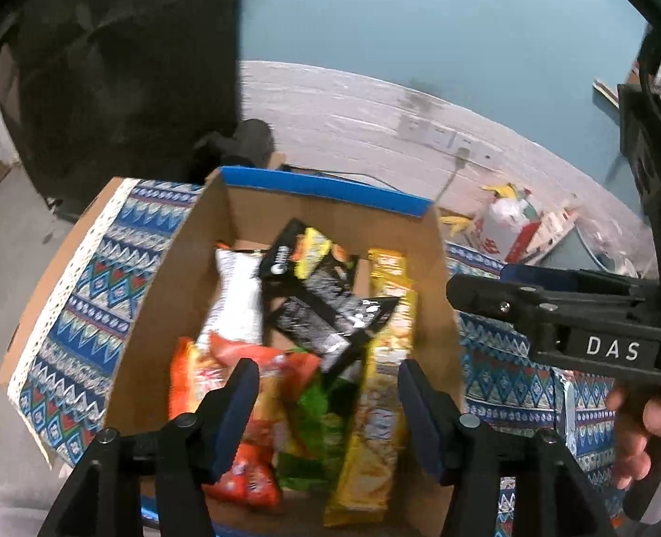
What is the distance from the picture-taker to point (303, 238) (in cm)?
29.6

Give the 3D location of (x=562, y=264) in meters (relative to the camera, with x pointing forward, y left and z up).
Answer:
(0.781, -0.819, 0.030)

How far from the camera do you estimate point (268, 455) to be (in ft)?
0.622

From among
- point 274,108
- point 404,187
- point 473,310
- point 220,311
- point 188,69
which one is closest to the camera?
point 473,310

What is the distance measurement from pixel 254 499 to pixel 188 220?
0.790 ft

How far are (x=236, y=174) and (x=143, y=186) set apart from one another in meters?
0.224

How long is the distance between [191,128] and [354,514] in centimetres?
80.5

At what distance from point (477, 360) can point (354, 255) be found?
0.194m

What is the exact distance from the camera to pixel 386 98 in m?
0.719

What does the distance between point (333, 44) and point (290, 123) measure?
11.98 inches

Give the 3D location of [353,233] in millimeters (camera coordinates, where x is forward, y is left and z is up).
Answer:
(325, -25, 39)

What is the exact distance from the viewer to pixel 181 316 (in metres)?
0.233

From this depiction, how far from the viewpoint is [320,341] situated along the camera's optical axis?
0.219 m

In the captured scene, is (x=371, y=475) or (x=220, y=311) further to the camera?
(x=220, y=311)

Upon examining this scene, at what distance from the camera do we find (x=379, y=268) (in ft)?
1.030

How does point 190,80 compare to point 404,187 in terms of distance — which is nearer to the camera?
point 190,80

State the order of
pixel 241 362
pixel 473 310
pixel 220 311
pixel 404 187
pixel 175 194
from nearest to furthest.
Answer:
pixel 241 362 < pixel 473 310 < pixel 220 311 < pixel 175 194 < pixel 404 187

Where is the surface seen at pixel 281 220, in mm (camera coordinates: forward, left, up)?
(325, 55, 55)

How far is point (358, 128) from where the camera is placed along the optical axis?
0.820 metres

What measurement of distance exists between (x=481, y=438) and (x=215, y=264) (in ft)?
0.983

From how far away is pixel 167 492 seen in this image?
4.2cm

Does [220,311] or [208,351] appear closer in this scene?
[208,351]

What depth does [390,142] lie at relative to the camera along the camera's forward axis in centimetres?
83.2
